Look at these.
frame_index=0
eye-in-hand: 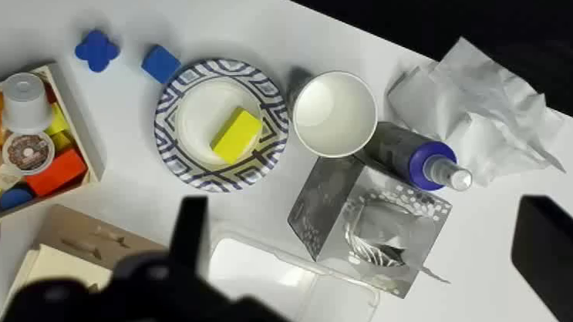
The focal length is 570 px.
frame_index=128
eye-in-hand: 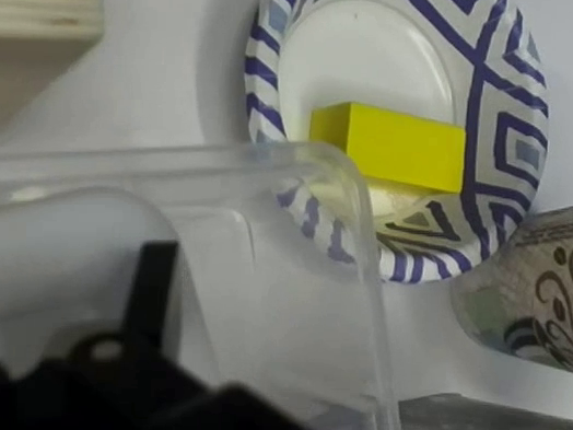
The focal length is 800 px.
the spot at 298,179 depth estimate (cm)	22.2
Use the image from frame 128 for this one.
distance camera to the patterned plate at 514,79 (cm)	36.4
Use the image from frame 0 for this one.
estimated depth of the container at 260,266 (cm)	71.4
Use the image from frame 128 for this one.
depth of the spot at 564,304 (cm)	31.1
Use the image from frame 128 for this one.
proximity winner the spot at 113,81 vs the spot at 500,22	spot at 113,81
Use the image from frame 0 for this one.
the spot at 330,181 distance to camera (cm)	62.2
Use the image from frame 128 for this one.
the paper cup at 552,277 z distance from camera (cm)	31.7
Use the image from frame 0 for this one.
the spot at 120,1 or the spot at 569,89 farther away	spot at 569,89
